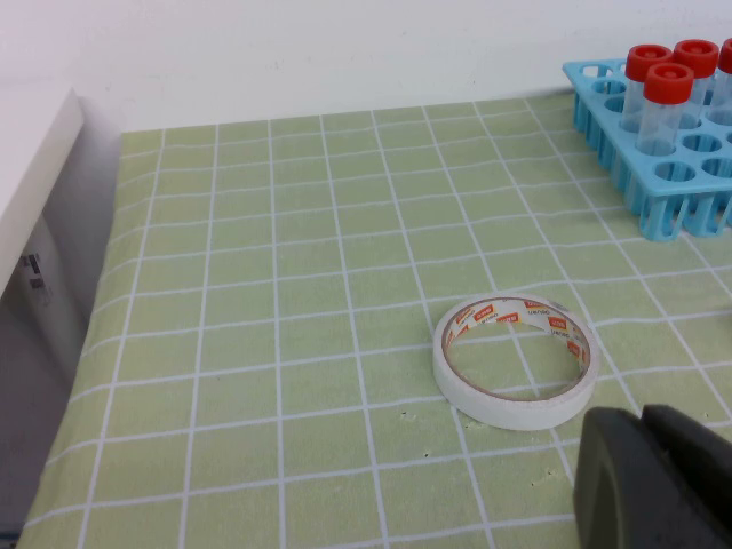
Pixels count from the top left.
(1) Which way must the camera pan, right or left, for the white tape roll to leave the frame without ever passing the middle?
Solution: Left.
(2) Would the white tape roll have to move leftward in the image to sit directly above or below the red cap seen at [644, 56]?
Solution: No.
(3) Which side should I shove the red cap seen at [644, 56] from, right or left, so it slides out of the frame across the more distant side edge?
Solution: Right.
